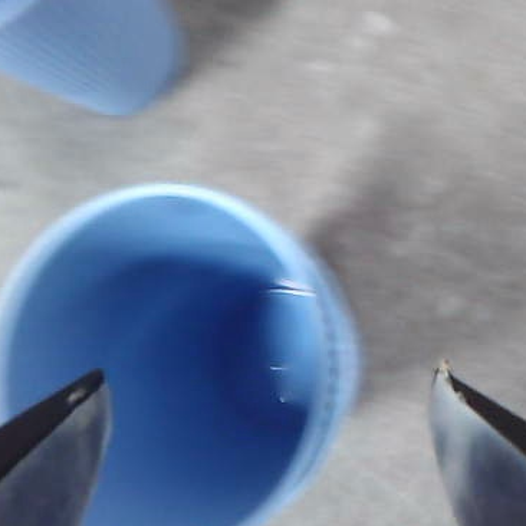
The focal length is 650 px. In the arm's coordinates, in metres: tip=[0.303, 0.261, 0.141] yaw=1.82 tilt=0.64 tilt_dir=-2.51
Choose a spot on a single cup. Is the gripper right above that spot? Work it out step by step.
Single cup: at (15, 7)
Going straight down, the gripper lands at: (351, 395)
Offset right in the image ≈ -0.088 m
Offset up in the image ≈ 0.114 m
Image right, in the arm's axes = (cos(yaw), sin(yaw)) = (cos(1.82), sin(1.82)) = (-0.247, 0.969)
Image up, in the arm's axes = (-sin(yaw), cos(yaw)) = (-0.969, -0.247)
Move = offset right * image right + offset up * image up = -0.088 * (-0.247, 0.969) + 0.114 * (-0.969, -0.247) = (-0.089, -0.113) m
Target = tip + move = (0.303, 0.261) + (-0.089, -0.113) = (0.214, 0.148) m
Length of the move = sqrt((-0.089)^2 + (-0.113)^2) = 0.144 m
Lined up (within 0.02 m)? 0.144 >= 0.02, so no
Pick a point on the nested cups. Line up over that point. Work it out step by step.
Nested cups: at (157, 352)
Going straight down, the gripper lands at: (351, 395)
Offset right in the image ≈ -0.053 m
Offset up in the image ≈ 0.012 m
Image right, in the arm's axes = (cos(yaw), sin(yaw)) = (cos(1.82), sin(1.82)) = (-0.247, 0.969)
Image up, in the arm's axes = (-sin(yaw), cos(yaw)) = (-0.969, -0.247)
Move = offset right * image right + offset up * image up = -0.053 * (-0.247, 0.969) + 0.012 * (-0.969, -0.247) = (0.001, -0.054) m
Target = tip + move = (0.303, 0.261) + (0.001, -0.054) = (0.304, 0.207) m
Length of the move = sqrt(0.001^2 + (-0.054)^2) = 0.054 m
Lined up already (within 0.02 m)? 0.054 >= 0.02, so no
